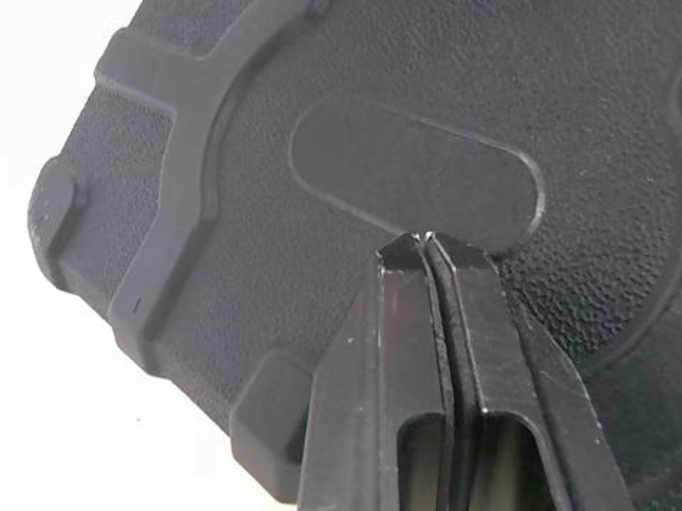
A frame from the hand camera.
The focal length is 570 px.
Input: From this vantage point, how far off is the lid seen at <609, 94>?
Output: 9.8cm
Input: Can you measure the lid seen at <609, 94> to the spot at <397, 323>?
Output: 6.3cm
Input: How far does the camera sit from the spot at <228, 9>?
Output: 15.4cm
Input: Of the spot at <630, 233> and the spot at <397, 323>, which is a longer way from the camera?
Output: the spot at <630, 233>
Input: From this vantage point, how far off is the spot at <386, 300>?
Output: 7.3cm
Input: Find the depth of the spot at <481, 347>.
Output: 6.5cm
